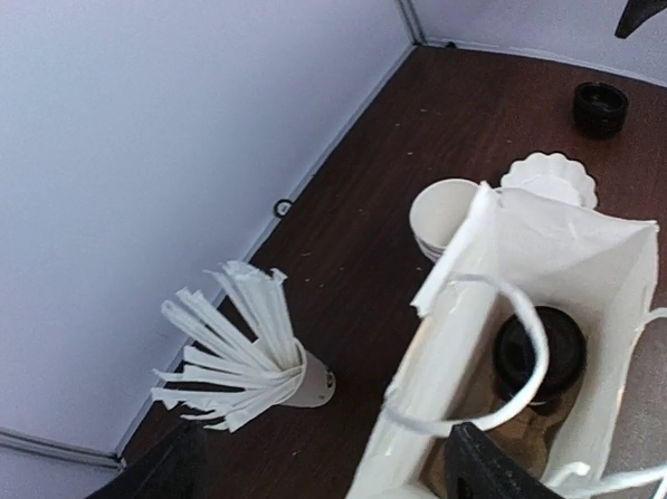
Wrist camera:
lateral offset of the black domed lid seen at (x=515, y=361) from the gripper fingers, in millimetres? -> right 162
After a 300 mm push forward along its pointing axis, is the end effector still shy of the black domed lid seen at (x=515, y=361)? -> nope
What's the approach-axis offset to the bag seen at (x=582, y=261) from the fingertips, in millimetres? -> 144
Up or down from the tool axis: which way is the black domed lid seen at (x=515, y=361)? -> down
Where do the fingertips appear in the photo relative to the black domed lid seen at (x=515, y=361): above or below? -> below
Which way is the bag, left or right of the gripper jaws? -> right
